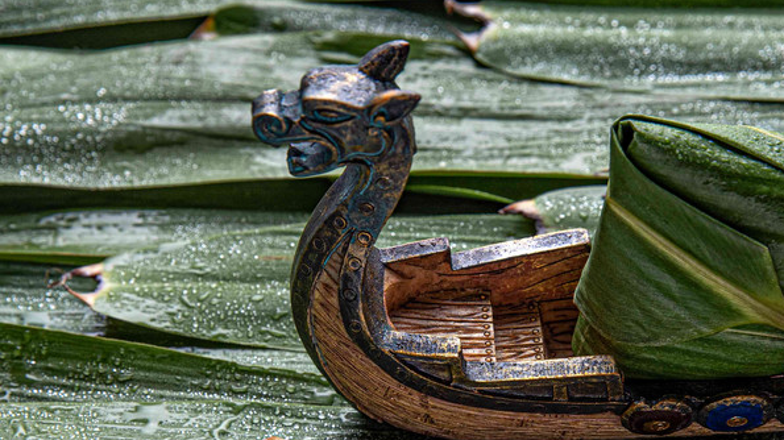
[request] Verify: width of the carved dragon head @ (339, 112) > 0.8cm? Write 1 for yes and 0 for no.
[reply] 1
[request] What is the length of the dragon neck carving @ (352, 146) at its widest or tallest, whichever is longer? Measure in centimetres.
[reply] It's about 6.2cm long.
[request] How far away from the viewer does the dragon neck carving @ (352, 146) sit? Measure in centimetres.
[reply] Roughly 31.7cm.
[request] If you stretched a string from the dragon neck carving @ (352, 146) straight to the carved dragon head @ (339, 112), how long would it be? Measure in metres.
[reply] My estimate is 0.009m.
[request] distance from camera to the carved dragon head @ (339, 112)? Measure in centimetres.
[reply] 31.1cm, roughly.
